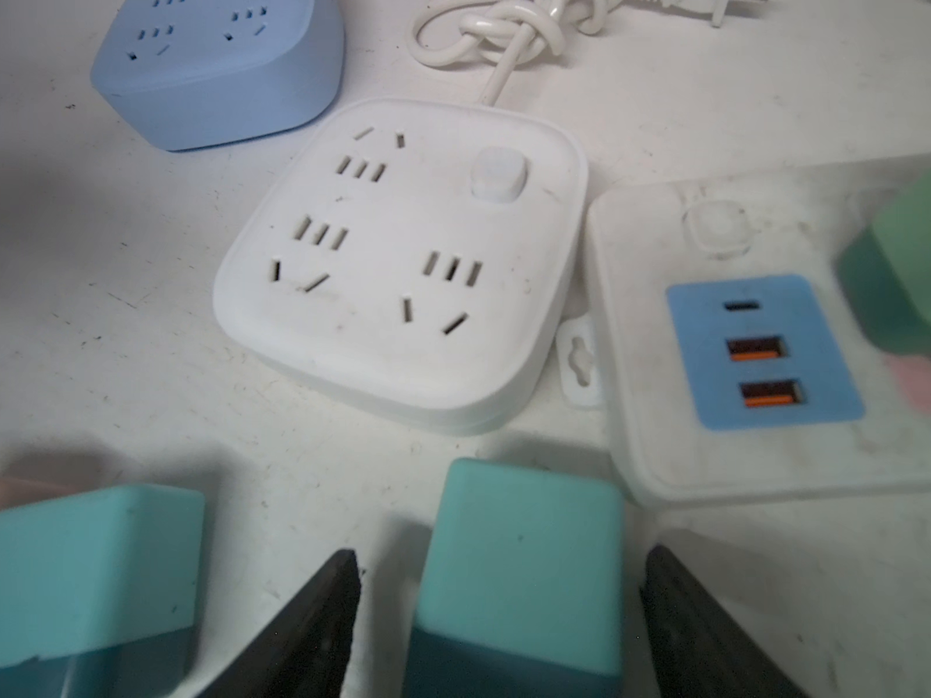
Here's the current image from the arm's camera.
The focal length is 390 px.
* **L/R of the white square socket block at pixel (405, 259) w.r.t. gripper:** left
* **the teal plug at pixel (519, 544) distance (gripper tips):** 19 mm
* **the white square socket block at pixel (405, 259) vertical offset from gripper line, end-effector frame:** up 58 mm
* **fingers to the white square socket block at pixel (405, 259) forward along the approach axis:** 45 mm
